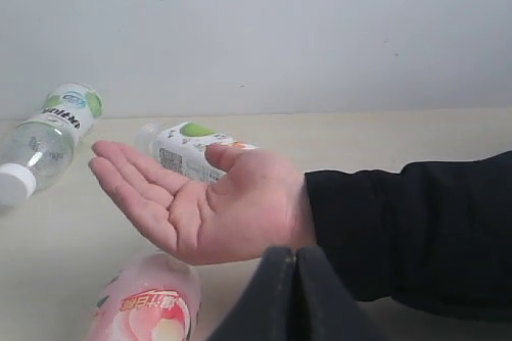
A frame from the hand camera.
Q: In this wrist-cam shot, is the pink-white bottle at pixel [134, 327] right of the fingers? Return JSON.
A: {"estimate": false}
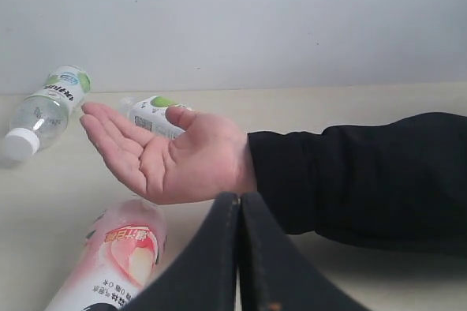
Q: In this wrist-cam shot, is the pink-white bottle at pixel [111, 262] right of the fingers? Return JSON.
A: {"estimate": false}
